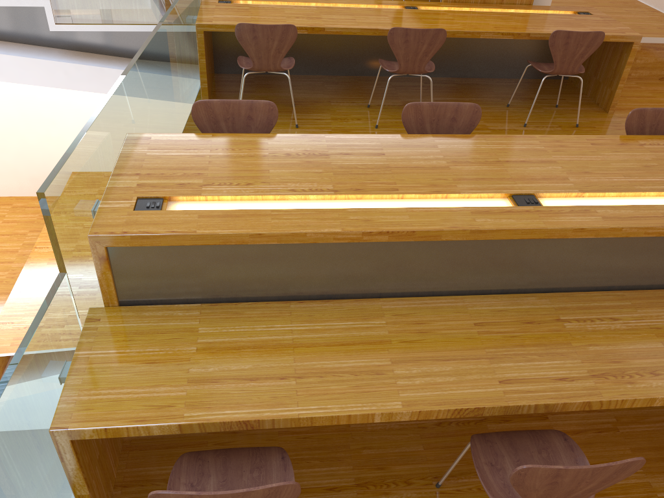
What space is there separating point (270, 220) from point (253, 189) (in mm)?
213

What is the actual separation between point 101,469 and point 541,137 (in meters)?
2.30

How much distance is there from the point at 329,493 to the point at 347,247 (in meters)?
0.95

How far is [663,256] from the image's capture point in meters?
2.24

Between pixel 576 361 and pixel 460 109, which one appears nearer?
pixel 576 361

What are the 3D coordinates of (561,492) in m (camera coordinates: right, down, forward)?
(0.66, 0.70, 1.66)

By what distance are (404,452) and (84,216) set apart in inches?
61.0

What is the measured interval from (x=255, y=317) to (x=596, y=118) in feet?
11.6

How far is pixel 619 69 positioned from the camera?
438 cm

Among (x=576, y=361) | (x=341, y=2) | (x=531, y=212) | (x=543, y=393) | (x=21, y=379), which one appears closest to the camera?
(x=21, y=379)

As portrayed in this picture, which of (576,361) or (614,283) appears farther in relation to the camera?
(614,283)

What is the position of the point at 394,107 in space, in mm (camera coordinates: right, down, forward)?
(477, -1081, 4387)

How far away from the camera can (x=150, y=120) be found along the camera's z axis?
9.81 feet

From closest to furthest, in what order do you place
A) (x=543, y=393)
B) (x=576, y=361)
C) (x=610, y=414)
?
(x=543, y=393)
(x=576, y=361)
(x=610, y=414)

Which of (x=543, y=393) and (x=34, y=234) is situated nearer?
(x=543, y=393)

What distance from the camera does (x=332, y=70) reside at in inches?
190

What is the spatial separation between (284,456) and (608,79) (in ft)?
13.3

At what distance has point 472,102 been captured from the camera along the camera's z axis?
15.0 feet

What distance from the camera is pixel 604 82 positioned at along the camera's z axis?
4577 mm

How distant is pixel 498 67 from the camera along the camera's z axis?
497cm

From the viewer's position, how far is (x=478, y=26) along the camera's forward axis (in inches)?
162

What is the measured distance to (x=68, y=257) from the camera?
1.97 metres

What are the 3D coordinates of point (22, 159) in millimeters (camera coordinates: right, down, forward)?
(-4807, -1394, 8927)
